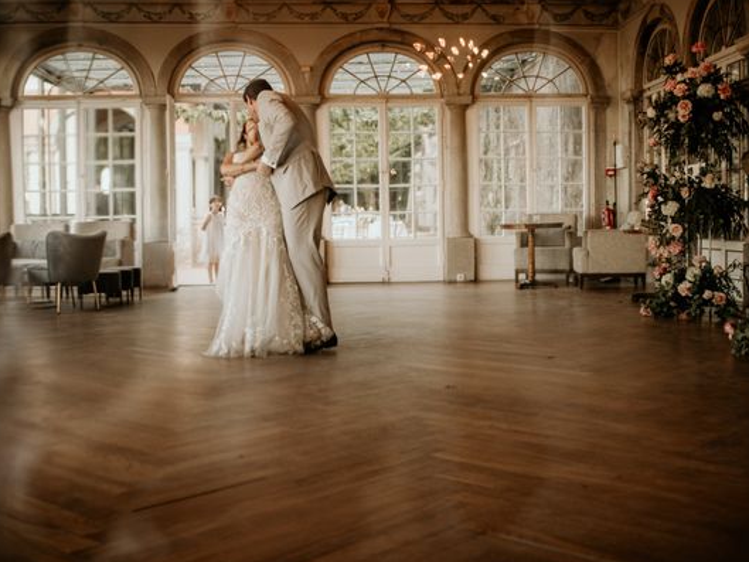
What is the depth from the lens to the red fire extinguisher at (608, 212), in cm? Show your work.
Edge pixels: (608, 199), (606, 228)
Physical size across the line of sight ≈ 33.0 cm
Size in the image = √((608 − 606)² + (228 − 199)²) = 29 px
Focal length ≈ 800 px
Distance = focal length × physical size ÷ size in the image = 800 × 33.0 ÷ 29 = 910.3 cm
